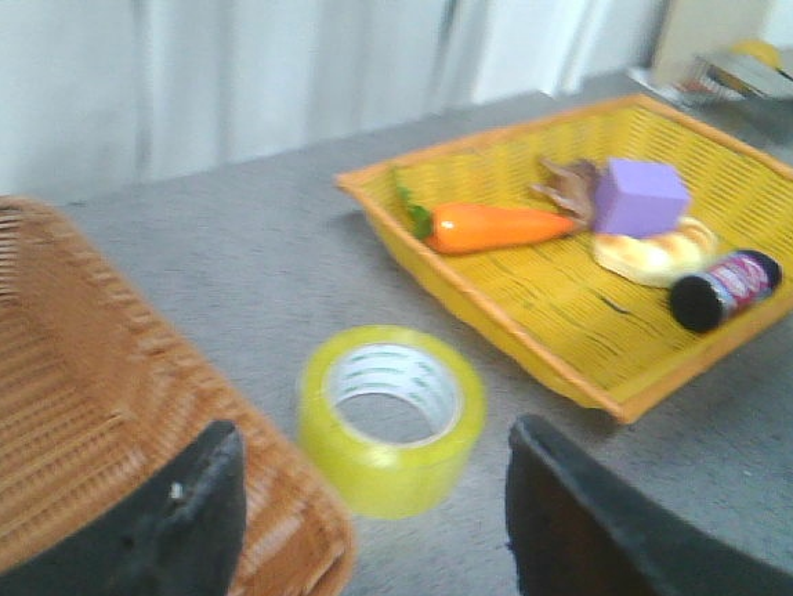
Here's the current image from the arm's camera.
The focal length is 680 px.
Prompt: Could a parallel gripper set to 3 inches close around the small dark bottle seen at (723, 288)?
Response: yes

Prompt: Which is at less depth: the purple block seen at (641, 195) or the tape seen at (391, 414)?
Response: the tape

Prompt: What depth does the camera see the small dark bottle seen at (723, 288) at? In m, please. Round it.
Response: 0.52 metres

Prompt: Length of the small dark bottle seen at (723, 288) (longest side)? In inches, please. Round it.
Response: 4 inches

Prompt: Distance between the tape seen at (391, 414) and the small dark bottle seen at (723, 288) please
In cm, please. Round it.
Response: 28 centimetres

